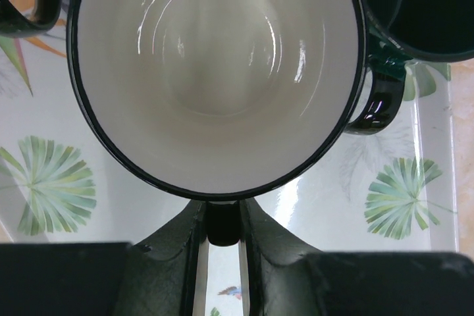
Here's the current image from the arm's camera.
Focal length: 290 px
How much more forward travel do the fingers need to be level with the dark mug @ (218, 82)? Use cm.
2.4 cm.
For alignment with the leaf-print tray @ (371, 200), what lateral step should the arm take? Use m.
Right: 0.115 m.
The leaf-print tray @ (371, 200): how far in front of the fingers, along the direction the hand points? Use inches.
1.4 in.
